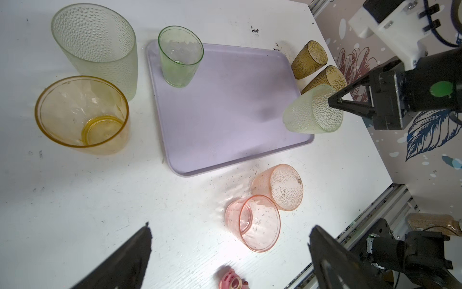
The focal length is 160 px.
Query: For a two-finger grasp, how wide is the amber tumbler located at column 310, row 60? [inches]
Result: 2.6in
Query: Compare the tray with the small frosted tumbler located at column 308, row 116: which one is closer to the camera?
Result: The small frosted tumbler
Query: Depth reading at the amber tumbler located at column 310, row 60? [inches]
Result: 16.8in
